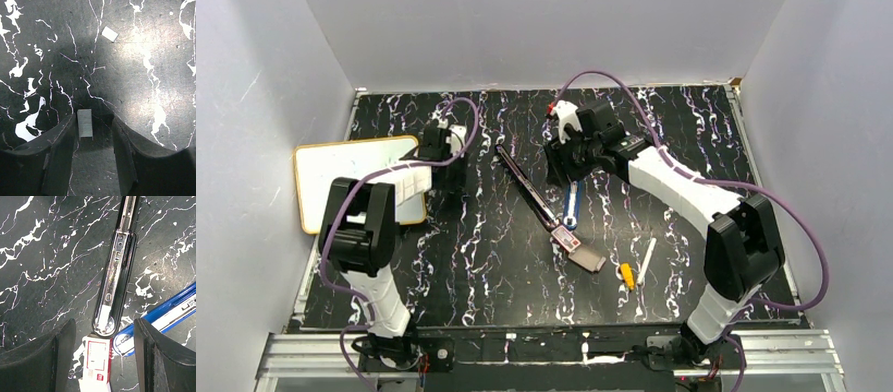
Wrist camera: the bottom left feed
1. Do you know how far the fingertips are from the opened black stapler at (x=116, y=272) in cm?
12.6cm
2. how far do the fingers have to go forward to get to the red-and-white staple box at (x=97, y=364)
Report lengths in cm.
2.9cm
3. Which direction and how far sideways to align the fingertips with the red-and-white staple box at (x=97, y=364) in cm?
left 1.7cm
